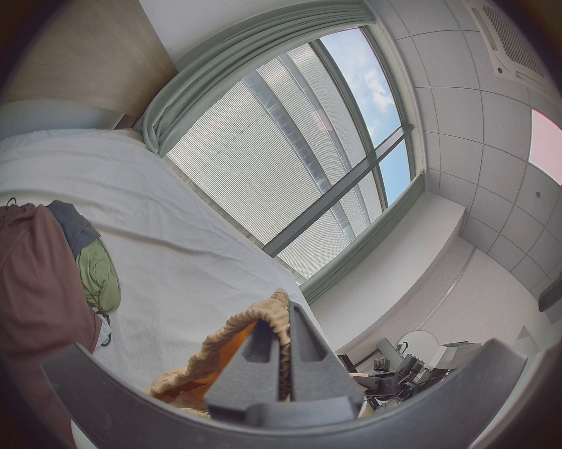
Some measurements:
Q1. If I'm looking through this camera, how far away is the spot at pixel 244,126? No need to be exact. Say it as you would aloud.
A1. one hundred three centimetres

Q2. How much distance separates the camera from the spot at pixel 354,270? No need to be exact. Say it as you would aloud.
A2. two hundred two centimetres

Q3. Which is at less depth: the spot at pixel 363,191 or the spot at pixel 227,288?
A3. the spot at pixel 227,288

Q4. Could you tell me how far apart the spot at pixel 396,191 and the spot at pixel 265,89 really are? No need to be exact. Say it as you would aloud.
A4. two hundred twenty-five centimetres

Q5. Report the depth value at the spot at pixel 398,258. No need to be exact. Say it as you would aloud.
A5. one hundred seventy-four centimetres

